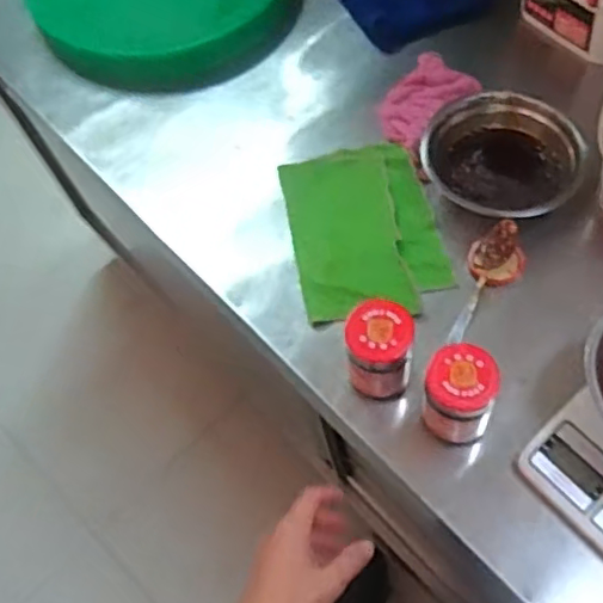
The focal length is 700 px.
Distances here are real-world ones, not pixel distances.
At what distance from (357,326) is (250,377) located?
91.5cm

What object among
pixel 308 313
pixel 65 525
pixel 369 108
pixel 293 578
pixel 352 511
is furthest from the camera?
pixel 65 525

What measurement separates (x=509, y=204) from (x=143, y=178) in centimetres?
44.6

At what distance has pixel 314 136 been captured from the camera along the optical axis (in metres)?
0.92

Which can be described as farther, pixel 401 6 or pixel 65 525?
pixel 65 525

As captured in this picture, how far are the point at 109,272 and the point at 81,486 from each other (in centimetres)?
45.8

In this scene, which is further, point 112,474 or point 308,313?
point 112,474

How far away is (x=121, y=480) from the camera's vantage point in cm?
155.2

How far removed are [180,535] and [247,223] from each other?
89.3 centimetres

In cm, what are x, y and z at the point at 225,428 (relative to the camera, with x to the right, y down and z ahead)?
(-15.9, 27.0, 153.7)

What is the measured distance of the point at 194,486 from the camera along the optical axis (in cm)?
152.6

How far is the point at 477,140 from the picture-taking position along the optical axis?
0.82 m

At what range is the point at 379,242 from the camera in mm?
788

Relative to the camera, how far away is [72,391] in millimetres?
1617

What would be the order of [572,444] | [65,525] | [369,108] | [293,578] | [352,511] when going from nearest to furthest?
[293,578] < [572,444] < [369,108] < [352,511] < [65,525]

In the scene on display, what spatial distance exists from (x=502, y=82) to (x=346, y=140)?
0.827 feet

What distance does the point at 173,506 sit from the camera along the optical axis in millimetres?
1520

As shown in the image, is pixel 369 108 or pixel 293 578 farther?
pixel 369 108

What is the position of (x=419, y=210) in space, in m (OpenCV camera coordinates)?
(0.138, -0.106, 0.805)

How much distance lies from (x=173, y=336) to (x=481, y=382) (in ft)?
3.46

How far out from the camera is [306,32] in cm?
98.9

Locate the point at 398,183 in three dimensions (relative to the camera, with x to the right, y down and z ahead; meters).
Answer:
(0.115, -0.139, 0.819)

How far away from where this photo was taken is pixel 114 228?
1.52m
